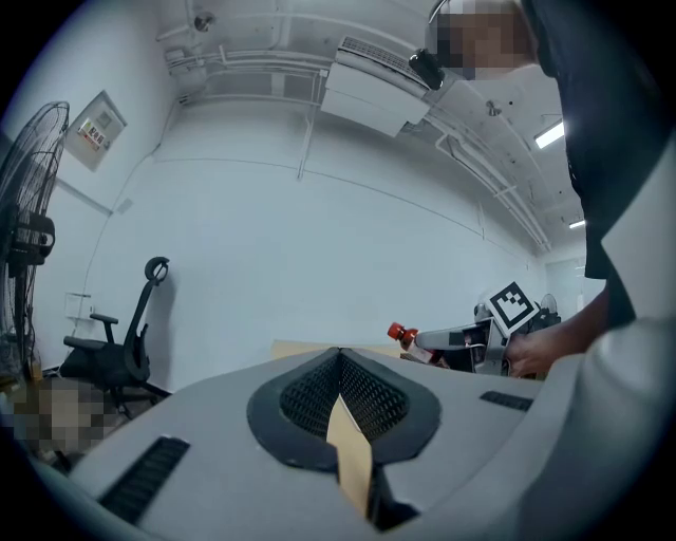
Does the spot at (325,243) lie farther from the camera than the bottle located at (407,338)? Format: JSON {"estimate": true}
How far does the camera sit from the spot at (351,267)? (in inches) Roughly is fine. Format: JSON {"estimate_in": 49}
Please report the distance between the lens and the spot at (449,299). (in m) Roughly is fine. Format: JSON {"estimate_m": 1.48}
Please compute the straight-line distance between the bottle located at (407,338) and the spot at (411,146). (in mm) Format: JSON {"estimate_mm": 2453}
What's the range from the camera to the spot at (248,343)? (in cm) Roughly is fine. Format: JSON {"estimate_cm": 96}
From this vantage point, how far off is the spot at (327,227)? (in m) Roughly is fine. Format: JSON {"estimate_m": 1.24}
